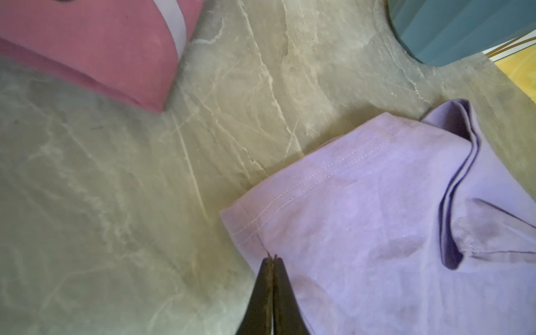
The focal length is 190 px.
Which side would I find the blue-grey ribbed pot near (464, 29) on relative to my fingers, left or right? right
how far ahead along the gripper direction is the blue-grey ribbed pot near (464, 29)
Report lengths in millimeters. 128 mm
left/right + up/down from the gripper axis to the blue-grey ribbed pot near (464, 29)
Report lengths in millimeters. right: 166 mm and up: 111 mm
